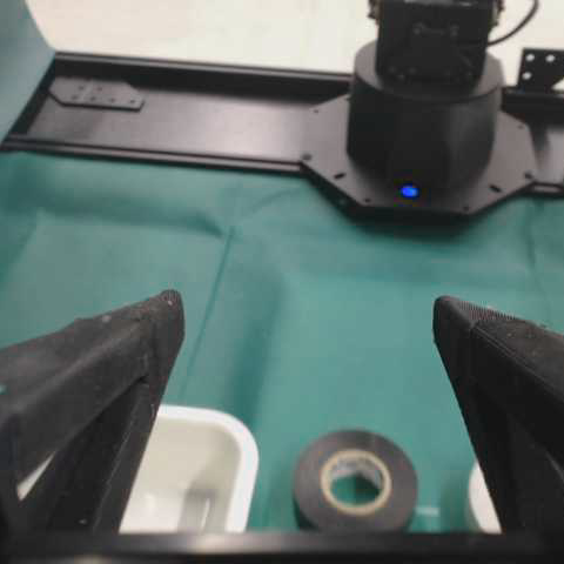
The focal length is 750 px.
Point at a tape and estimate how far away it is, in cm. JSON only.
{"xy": [340, 455], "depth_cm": 41.6}
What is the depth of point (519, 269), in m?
0.567
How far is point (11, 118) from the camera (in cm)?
71.4
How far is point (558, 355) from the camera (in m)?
0.107
